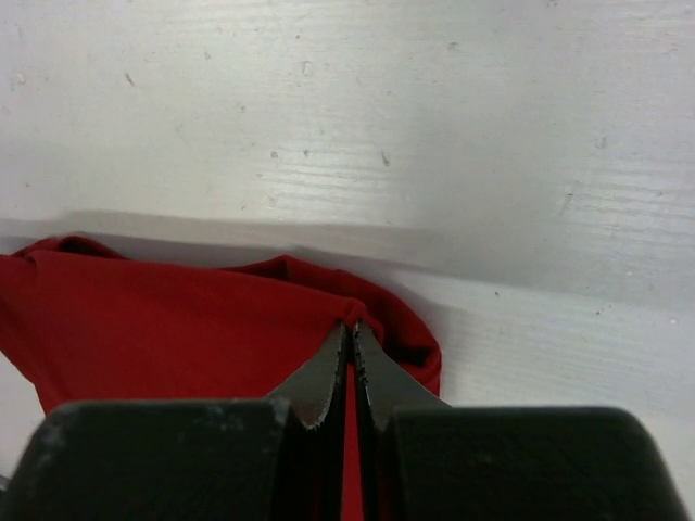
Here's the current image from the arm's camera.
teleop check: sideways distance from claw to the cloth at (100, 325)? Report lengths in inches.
5.4 inches to the left
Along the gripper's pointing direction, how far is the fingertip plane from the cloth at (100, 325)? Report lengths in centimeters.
4.0 centimeters
